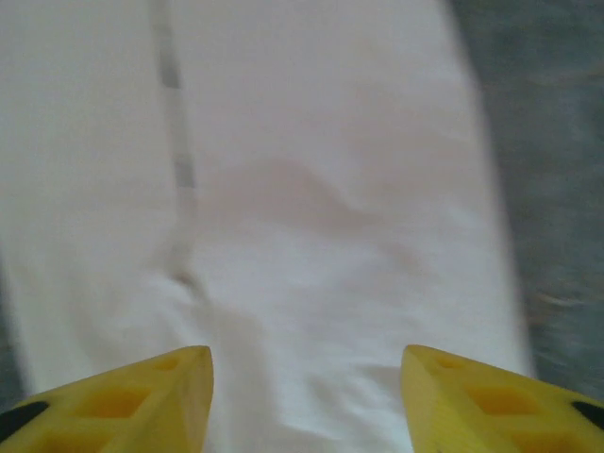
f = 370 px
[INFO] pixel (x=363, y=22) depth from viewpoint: 158 mm
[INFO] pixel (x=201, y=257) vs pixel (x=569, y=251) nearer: Pixel (x=569, y=251)
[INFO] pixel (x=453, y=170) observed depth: 156 mm
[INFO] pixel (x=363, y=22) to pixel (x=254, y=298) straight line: 134 mm
